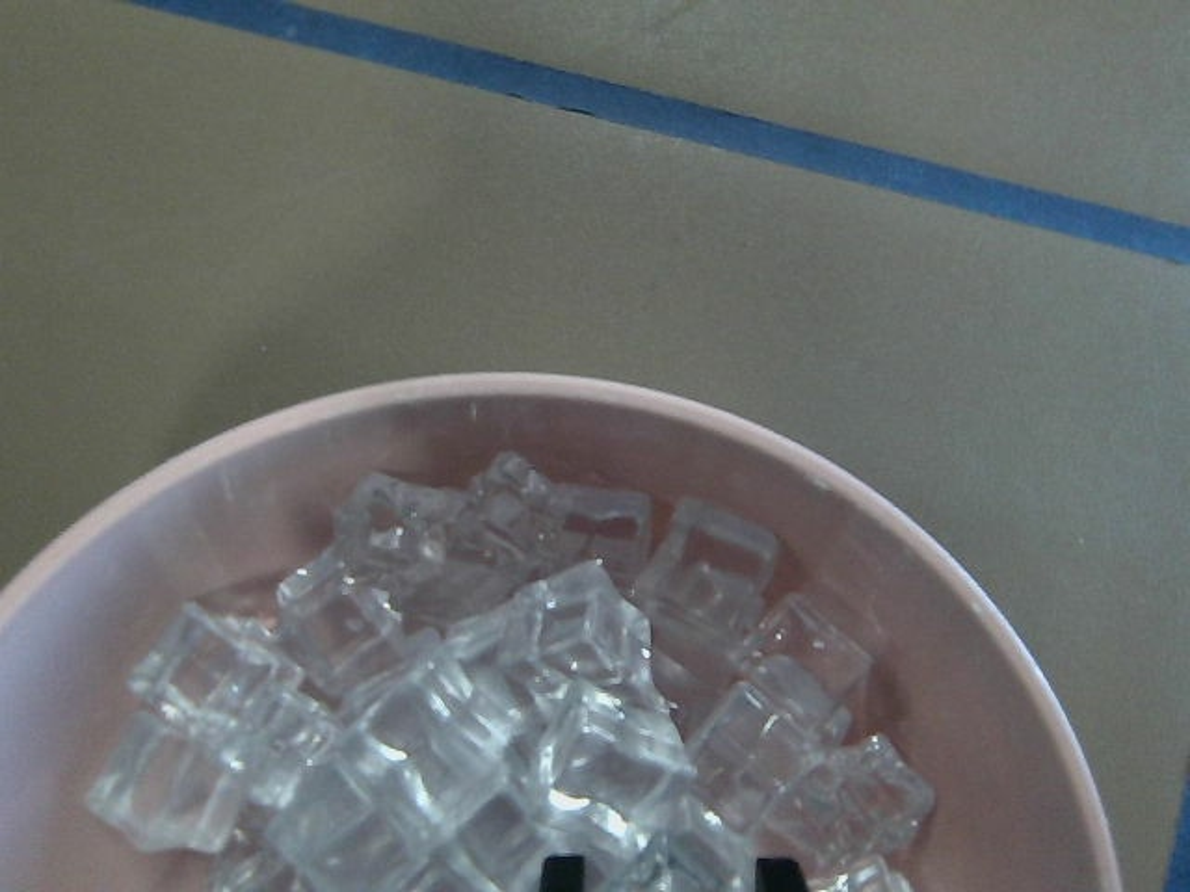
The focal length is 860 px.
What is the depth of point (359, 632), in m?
0.18
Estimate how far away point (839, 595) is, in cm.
17.6
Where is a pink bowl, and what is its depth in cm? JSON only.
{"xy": [233, 511], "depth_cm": 15.2}
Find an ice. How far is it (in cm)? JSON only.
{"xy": [162, 788], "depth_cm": 17.7}
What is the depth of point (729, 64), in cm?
23.2
